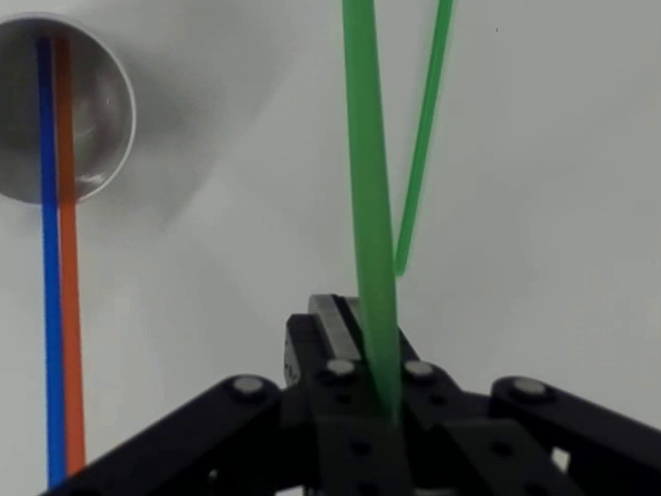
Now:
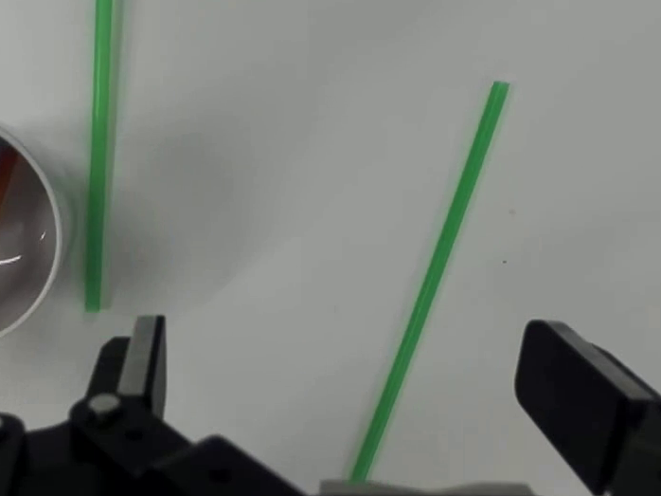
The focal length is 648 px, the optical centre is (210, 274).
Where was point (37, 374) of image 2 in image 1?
[127, 222]
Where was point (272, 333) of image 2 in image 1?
[309, 148]
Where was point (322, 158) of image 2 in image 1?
out of view
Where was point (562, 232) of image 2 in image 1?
[546, 2]
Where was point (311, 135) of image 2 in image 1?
out of view
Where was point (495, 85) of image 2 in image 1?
out of view
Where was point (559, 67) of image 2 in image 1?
out of view
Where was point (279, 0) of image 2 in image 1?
out of view
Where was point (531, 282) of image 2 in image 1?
[524, 53]
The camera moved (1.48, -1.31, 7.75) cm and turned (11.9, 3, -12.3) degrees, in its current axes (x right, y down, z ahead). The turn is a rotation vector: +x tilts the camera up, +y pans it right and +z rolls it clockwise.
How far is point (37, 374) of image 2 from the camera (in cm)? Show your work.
Match in image 1: (127, 222)
Lens distortion: small
Corrected for the turn = (127, 222) rotated by (-11.9, -3, 12.3) degrees = (91, 336)
Parallax in x = 91 - 37 = 54 px
Pixels from centre = 91 - 210 = -119 px
Depth = (focal length · move right - pixels from centre · move ahead) / parallax = (648 · 1.48 - (-119) · 7.75) / 54 = (959.04 - (-922.25)) / 54 = 1881.29 / 54 = 34.8 cm
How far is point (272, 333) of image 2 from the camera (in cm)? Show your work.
Match in image 1: (309, 148)
Lens distortion: small
Corrected for the turn = (309, 148) rotated by (-11.9, -3, 12.3) degrees = (283, 303)
Parallax in y = 303 - 333 = -30 px
Pixels from centre = 303 - 274 = 29 px
Depth = (focal length · move down - pixels from centre · move ahead) / parallax = (648 · (-1.31) - 29 · 7.75) / (-30) = (-848.88 - 224.75) / (-30) = -1073.63 / (-30) = 35.8 cm
